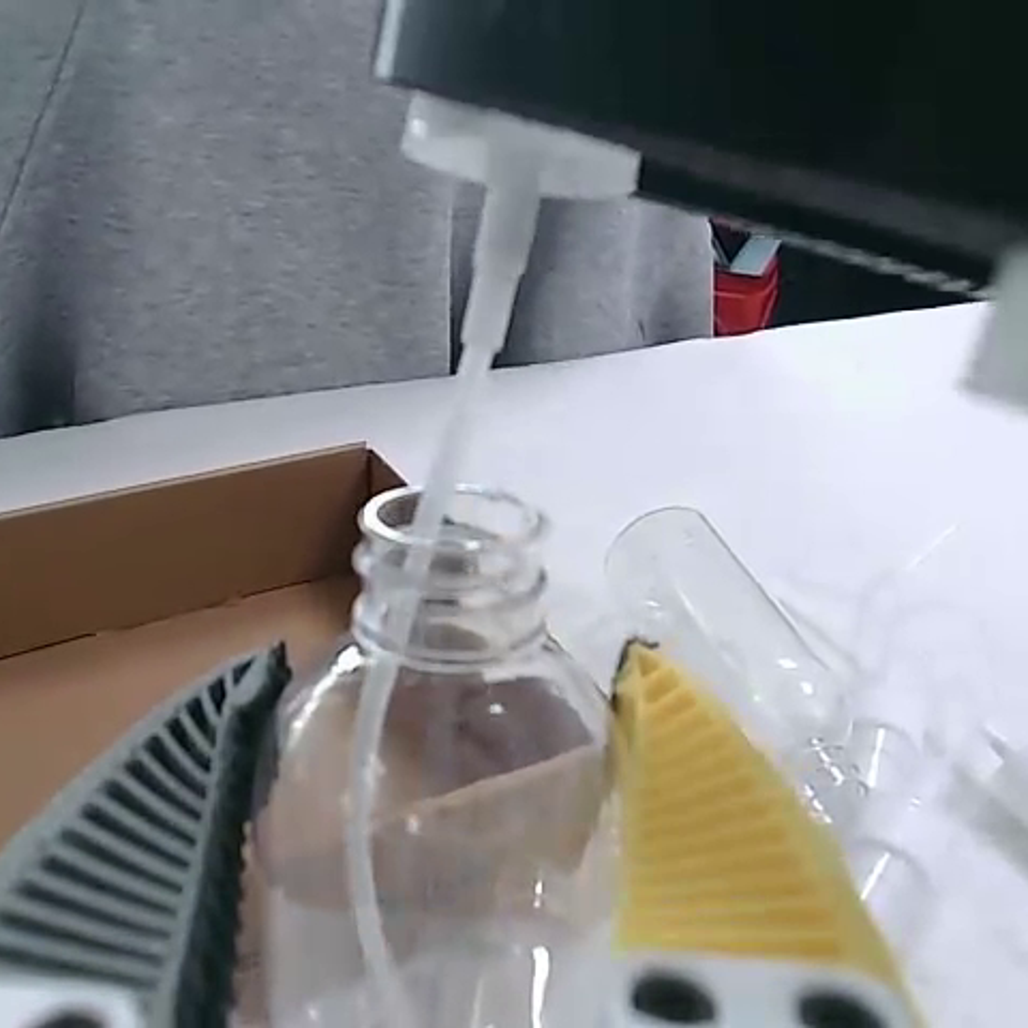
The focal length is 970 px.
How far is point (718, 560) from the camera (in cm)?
43.2
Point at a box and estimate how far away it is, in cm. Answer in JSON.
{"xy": [37, 626], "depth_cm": 38.3}
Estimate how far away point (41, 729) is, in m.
0.358
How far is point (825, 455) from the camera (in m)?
0.512
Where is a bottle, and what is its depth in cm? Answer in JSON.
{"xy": [495, 797], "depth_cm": 10.8}
